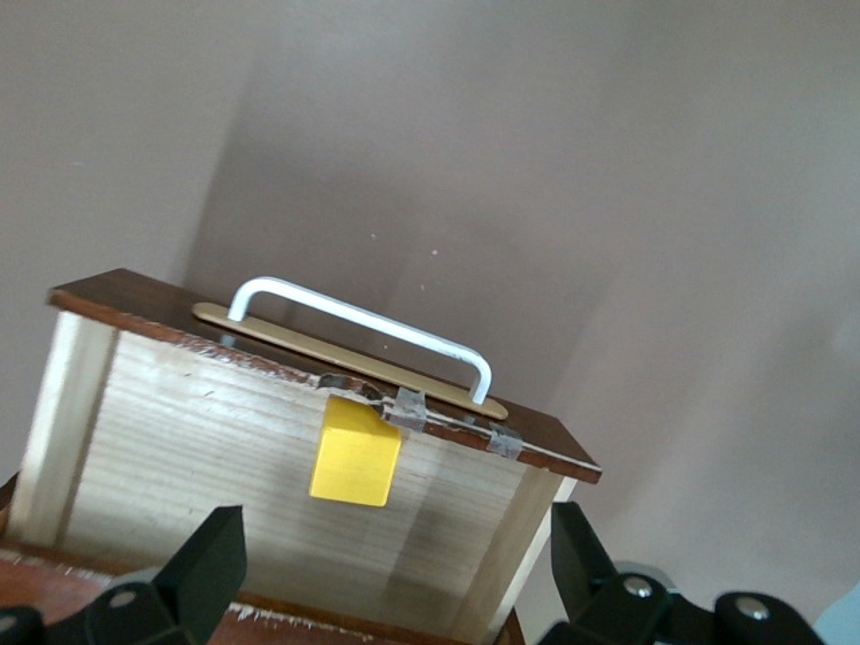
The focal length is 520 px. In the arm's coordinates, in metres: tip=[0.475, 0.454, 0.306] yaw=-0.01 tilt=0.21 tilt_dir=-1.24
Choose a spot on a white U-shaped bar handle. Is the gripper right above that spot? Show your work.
White U-shaped bar handle: pixel (261, 285)
Where the gripper would land: (391, 283)
Error right in the image ~ -0.075 m
Error up in the image ~ 0.036 m
Image right, in the arm's axes = (cos(yaw), sin(yaw)) = (cos(-0.01), sin(-0.01)) = (1.000, -0.010)
Image up, in the arm's axes = (-sin(yaw), cos(yaw)) = (0.010, 1.000)
Move = error right * image right + error up * image up = -0.075 * (1.000, -0.010) + 0.036 * (0.010, 1.000) = (-0.075, 0.037) m
New position = tip + move = (0.475, 0.454) + (-0.075, 0.037) = (0.400, 0.491) m
Distance to move = sqrt((-0.075)**2 + 0.037**2) = 0.084 m
Lined up (within 0.02 m)? 0.084 >= 0.02, so no
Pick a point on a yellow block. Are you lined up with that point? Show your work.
Yellow block: pixel (359, 446)
Where the gripper would land: (391, 283)
Error right in the image ~ -0.022 m
Error up in the image ~ -0.061 m
Image right, in the arm's axes = (cos(yaw), sin(yaw)) = (cos(-0.01), sin(-0.01)) = (1.000, -0.010)
Image up, in the arm's axes = (-sin(yaw), cos(yaw)) = (0.010, 1.000)
Move = error right * image right + error up * image up = -0.022 * (1.000, -0.010) + (-0.061) * (0.010, 1.000) = (-0.023, -0.061) m
New position = tip + move = (0.475, 0.454) + (-0.023, -0.061) = (0.452, 0.393) m
Distance to move = sqrt((-0.023)**2 + (-0.061)**2) = 0.065 m
Lined up (within 0.02 m)? 0.065 >= 0.02, so no
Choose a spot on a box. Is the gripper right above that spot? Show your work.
Box: pixel (171, 417)
Where the gripper would land: (391, 283)
Error right in the image ~ -0.150 m
Error up in the image ~ -0.058 m
Image right, in the arm's axes = (cos(yaw), sin(yaw)) = (cos(-0.01), sin(-0.01)) = (1.000, -0.010)
Image up, in the arm's axes = (-sin(yaw), cos(yaw)) = (0.010, 1.000)
Move = error right * image right + error up * image up = -0.150 * (1.000, -0.010) + (-0.058) * (0.010, 1.000) = (-0.151, -0.057) m
New position = tip + move = (0.475, 0.454) + (-0.151, -0.057) = (0.324, 0.397) m
Distance to move = sqrt((-0.151)**2 + (-0.057)**2) = 0.161 m
Lined up (within 0.02 m)? 0.161 >= 0.02, so no
